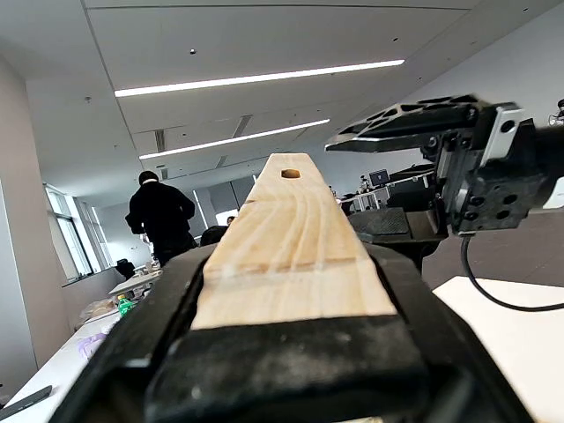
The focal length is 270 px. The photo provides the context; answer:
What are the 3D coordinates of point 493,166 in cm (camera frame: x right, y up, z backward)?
(10.6, 3.4, -13.8)

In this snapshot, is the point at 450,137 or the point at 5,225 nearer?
the point at 450,137

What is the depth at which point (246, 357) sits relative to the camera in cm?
4.8

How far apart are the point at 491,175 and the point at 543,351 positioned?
0.414m

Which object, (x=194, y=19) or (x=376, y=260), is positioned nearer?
(x=376, y=260)

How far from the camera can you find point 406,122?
0.157m

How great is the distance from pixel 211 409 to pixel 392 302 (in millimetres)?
43

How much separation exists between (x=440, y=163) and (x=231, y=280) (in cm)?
15.2

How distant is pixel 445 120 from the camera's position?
14.9 centimetres

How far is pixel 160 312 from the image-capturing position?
5.9 centimetres

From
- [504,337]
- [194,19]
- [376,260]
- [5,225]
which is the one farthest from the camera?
[194,19]

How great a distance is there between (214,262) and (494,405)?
64mm

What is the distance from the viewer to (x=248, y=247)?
77mm

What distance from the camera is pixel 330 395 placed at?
0.043 m

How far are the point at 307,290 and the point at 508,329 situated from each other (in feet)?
1.831

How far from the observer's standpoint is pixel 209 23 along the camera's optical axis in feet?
7.437

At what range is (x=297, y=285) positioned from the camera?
63mm

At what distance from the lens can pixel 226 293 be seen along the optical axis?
6.2cm

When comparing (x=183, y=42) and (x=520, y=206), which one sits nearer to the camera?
(x=520, y=206)

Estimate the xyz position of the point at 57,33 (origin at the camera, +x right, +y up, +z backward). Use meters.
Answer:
(-1.687, 1.447, -1.919)

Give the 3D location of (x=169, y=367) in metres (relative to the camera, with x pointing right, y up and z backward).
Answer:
(-0.021, -0.024, -0.047)

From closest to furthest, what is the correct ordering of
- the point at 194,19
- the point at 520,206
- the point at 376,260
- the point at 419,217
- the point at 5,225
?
the point at 376,260
the point at 520,206
the point at 419,217
the point at 5,225
the point at 194,19

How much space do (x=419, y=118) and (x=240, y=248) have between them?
0.138 metres
